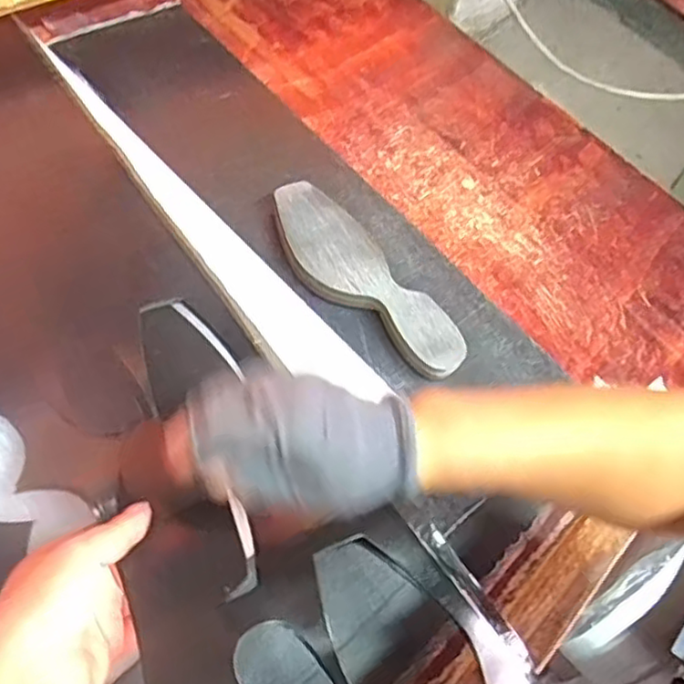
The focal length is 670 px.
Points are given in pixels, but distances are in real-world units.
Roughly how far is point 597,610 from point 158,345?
0.545 m

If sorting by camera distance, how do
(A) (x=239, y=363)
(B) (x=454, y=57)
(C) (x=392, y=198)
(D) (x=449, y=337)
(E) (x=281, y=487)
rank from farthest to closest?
(B) (x=454, y=57), (C) (x=392, y=198), (D) (x=449, y=337), (A) (x=239, y=363), (E) (x=281, y=487)

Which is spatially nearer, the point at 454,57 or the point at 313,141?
the point at 313,141

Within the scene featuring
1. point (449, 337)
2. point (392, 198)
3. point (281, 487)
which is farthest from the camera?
point (392, 198)

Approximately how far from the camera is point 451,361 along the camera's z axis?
53.0 centimetres

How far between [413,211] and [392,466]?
36.0cm

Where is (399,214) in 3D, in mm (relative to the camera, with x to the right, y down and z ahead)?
(54, -118, 621)

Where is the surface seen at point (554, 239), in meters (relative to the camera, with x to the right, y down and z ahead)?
(0.208, -0.101, 0.660)

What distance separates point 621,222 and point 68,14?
593mm

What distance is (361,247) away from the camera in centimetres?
56.6

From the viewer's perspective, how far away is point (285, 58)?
27.88 inches

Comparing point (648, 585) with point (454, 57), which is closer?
point (648, 585)

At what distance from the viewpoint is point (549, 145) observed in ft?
2.414

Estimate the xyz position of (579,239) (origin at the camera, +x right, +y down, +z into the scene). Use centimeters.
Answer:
(23.7, -10.2, 66.9)

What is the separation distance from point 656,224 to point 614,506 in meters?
0.443

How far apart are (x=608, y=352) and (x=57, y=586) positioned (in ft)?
1.587

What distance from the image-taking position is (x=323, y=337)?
49.3 centimetres

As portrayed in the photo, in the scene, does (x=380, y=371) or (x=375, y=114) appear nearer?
(x=380, y=371)

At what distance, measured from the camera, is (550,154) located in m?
0.726

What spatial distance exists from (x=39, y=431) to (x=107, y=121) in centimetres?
27.8

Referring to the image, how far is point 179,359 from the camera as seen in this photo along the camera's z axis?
0.460m

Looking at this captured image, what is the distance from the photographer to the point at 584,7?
2.403m

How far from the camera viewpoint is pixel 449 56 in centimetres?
77.2
